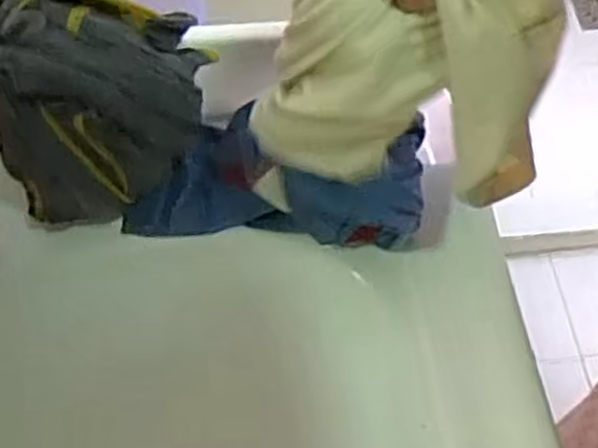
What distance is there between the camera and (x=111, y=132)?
1.534 feet

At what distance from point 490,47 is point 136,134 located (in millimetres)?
220

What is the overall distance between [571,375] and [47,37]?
109.8 centimetres

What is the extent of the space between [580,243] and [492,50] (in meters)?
1.15

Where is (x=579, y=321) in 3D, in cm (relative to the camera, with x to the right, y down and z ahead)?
(45.6, 15.7, 137.5)

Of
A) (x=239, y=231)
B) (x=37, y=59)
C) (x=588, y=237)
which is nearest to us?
(x=37, y=59)

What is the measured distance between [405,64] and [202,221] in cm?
20.9

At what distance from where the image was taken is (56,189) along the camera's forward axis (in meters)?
0.52

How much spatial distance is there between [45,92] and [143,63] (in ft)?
0.20

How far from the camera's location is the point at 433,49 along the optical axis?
1.256 feet

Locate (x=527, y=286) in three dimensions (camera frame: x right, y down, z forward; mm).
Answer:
(382, 104, 1408)

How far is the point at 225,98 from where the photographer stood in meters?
0.59

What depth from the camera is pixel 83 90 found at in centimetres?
47.1

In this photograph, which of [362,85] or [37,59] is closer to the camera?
[362,85]

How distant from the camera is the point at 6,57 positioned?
46.1cm

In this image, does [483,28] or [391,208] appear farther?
[391,208]

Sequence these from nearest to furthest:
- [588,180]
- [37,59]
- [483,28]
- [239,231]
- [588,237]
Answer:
[483,28], [37,59], [239,231], [588,237], [588,180]

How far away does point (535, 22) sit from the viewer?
368mm

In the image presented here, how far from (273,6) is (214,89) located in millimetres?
1068

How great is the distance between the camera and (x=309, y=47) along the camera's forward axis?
1.264 ft

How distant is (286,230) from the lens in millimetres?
539

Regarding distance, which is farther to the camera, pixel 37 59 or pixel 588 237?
pixel 588 237

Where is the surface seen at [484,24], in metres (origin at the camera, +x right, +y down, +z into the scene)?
(0.081, -0.087, 0.361)
